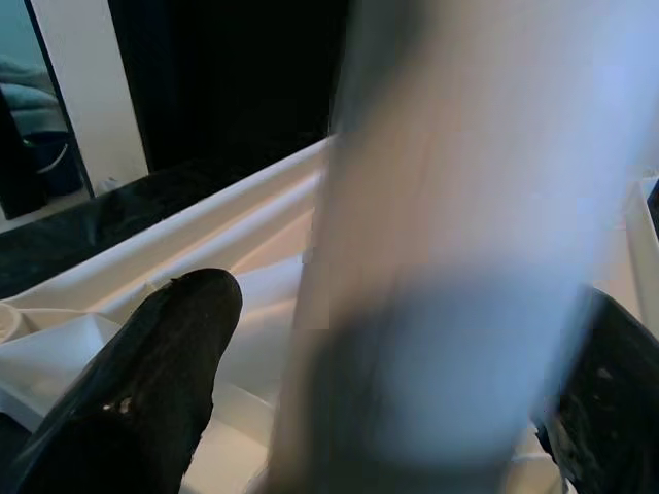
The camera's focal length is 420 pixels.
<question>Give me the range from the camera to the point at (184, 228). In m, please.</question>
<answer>0.297 meters</answer>
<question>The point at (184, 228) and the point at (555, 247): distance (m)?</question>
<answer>0.273 meters</answer>
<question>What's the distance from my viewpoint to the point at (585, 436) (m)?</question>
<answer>0.068 meters</answer>
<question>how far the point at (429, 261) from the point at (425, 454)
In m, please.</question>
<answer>0.031 meters</answer>
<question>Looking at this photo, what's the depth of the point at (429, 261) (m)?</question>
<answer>0.063 meters</answer>
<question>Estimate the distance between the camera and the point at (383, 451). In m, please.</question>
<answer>0.065 meters</answer>
